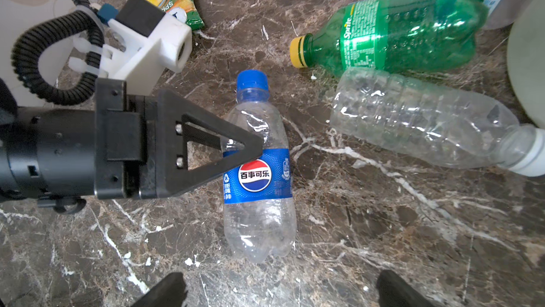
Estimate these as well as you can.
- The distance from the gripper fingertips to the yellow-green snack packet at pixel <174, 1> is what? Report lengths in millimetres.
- That's about 403mm.
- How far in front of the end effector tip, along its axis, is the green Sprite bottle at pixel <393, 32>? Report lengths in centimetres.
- Roughly 12.5cm ahead of the tips.
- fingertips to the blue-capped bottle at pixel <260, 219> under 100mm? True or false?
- true
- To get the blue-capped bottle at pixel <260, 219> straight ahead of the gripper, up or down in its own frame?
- It's down.
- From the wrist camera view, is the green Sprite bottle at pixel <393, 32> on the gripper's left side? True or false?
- false
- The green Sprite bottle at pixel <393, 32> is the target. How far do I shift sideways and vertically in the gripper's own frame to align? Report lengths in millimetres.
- The gripper should go 92mm right and 105mm up.
